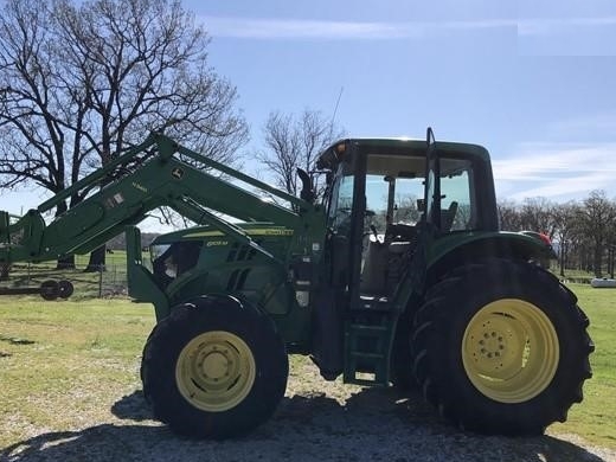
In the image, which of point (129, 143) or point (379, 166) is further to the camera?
point (129, 143)

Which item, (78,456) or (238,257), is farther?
(238,257)

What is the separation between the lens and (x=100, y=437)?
5.16m

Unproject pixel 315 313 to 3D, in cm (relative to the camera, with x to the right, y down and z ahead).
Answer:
(7, 77, 590)

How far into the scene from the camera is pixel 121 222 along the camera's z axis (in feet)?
20.1

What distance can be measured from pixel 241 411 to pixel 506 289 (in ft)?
8.11

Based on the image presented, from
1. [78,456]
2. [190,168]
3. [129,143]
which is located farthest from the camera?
[129,143]

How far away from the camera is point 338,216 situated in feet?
20.6

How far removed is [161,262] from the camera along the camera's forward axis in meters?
6.82

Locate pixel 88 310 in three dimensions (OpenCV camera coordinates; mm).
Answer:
(-5176, 1883, 14648)

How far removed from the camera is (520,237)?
5.70m

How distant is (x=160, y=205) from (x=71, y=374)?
8.63 ft

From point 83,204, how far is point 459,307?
359cm

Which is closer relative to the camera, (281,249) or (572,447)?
(572,447)

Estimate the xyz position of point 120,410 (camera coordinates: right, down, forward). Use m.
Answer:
(-1.80, 1.72, 5.97)

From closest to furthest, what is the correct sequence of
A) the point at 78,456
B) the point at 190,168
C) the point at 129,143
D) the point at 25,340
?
the point at 78,456
the point at 190,168
the point at 25,340
the point at 129,143

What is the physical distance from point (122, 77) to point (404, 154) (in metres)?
29.6

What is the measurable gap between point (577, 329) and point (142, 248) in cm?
407

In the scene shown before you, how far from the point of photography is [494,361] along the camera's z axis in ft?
18.4

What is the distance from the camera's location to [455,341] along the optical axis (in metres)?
5.27

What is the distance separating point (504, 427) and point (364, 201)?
2324 mm

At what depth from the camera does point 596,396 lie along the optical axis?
7.38 metres

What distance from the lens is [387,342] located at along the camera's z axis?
5.52 meters
